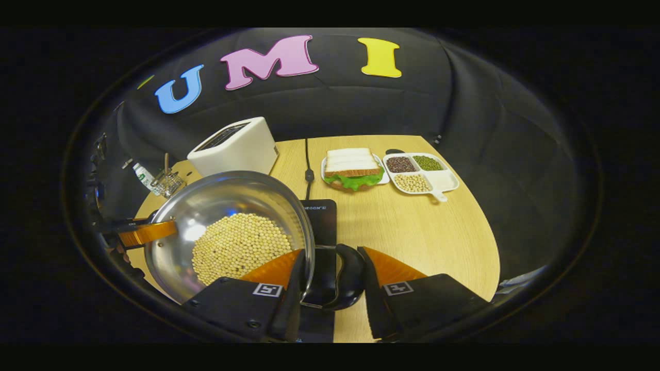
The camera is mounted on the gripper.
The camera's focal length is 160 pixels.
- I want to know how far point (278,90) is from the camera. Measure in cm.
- The camera is 41.7 cm from point (278,90).
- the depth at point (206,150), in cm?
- 20.1 cm.
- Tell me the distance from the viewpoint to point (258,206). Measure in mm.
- 204 mm.
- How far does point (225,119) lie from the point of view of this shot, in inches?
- It's 19.6 in away.
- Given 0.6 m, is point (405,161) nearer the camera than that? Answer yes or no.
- yes
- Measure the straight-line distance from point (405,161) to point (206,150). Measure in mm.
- Estimated: 422 mm.
